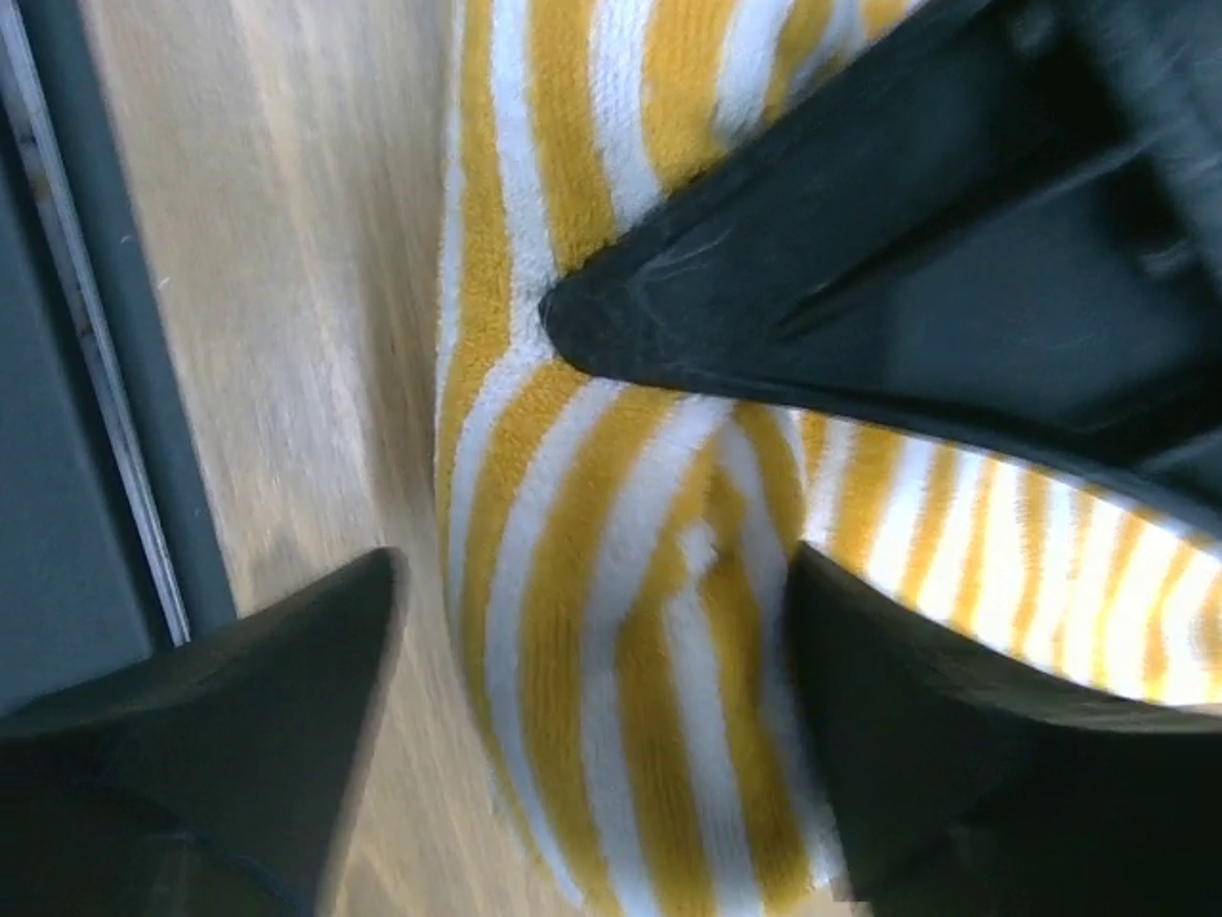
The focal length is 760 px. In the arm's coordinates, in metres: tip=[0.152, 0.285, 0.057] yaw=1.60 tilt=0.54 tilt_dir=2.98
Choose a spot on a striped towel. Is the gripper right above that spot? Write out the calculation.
Striped towel: pixel (625, 524)
Where the gripper would land: (588, 561)
Error right in the image ≈ 0.005 m
Error up in the image ≈ 0.018 m
Image right, in the arm's axes = (cos(yaw), sin(yaw)) = (cos(1.60), sin(1.60)) = (-0.029, 1.000)
Image up, in the arm's axes = (-sin(yaw), cos(yaw)) = (-1.000, -0.029)
Move = error right × image right + error up × image up = 0.005 × (-0.029, 1.000) + 0.018 × (-1.000, -0.029) = (-0.018, 0.004) m
Goal = tip + move = (0.152, 0.285) + (-0.018, 0.004) = (0.134, 0.289) m
Distance to move = √((-0.018)² + 0.004²) = 0.018 m
Lined up (within 0.02 m)? 0.018 < 0.02, so yes
